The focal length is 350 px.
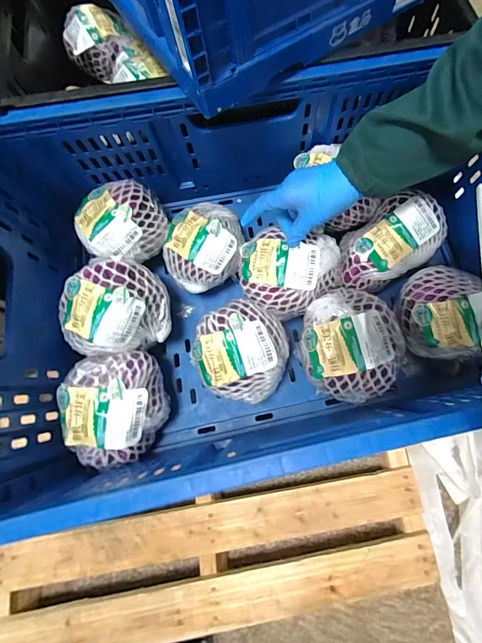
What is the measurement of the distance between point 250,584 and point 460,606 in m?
0.483

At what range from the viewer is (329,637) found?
961mm

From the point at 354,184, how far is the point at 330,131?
0.165 m

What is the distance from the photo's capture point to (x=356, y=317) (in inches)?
15.37

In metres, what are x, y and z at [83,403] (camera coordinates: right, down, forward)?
(-0.168, 0.079, 0.423)

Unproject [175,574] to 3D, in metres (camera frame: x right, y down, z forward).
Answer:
(-0.141, 0.566, 0.960)

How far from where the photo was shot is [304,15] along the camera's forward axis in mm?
294

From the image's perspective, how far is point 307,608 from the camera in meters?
0.874

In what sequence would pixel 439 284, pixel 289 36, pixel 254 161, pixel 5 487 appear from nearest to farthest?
1. pixel 289 36
2. pixel 5 487
3. pixel 439 284
4. pixel 254 161

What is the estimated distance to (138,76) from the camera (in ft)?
1.347

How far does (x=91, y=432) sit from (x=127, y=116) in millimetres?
350

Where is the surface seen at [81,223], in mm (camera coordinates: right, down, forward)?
(-209, -138, 468)

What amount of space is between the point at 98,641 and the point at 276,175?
3.391ft

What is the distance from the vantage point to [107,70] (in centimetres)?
56.3

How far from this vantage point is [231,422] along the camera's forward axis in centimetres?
51.8

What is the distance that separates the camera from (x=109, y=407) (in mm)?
421

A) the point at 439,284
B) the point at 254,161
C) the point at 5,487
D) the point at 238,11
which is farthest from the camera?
the point at 254,161

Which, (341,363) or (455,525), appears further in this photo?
(455,525)

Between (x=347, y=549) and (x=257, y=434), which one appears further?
(x=347, y=549)

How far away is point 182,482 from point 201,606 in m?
0.762

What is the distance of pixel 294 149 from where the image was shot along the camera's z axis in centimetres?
47.2

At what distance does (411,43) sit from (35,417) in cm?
59.9

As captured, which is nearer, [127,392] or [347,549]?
[127,392]
